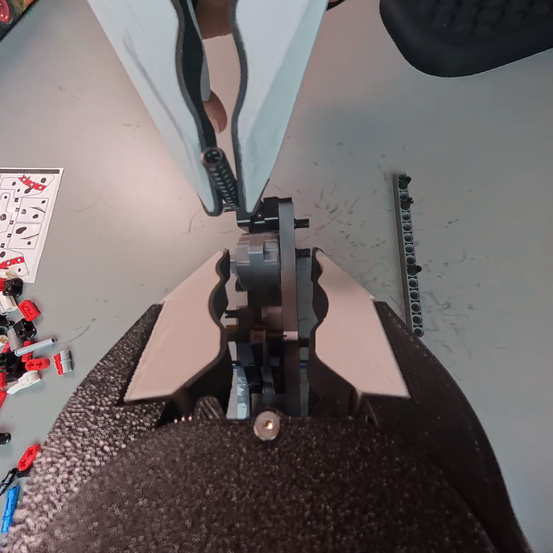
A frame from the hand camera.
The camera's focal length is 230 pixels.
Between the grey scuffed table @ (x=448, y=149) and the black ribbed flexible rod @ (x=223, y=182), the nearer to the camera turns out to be the black ribbed flexible rod.
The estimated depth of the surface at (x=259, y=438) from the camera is five centimetres.
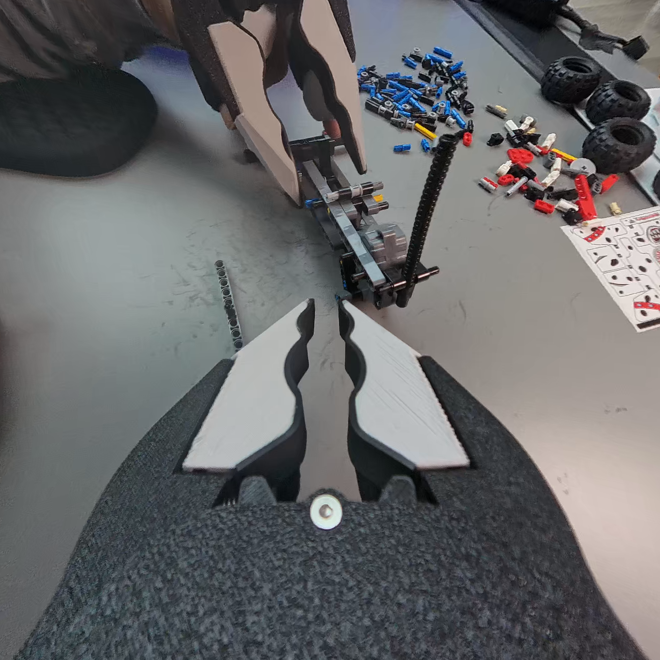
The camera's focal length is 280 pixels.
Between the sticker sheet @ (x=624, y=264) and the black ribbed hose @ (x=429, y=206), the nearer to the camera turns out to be the black ribbed hose.
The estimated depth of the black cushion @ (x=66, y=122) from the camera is twenty-two centimetres.
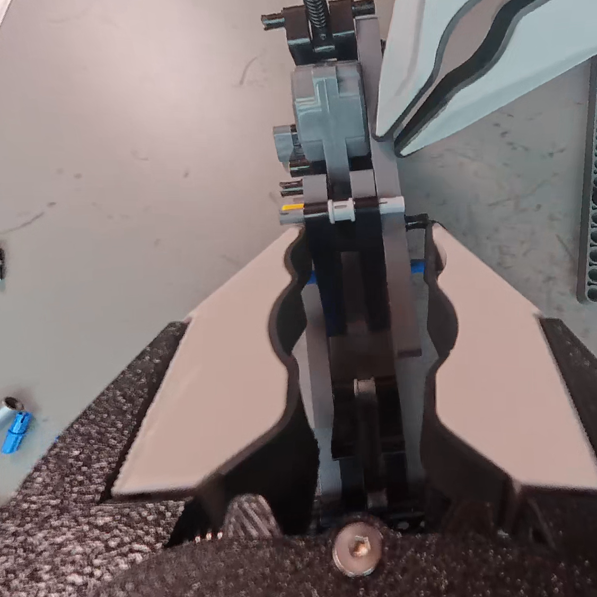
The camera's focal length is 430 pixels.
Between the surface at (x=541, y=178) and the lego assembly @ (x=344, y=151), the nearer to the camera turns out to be the lego assembly @ (x=344, y=151).
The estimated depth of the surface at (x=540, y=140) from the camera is seventeen centimetres.
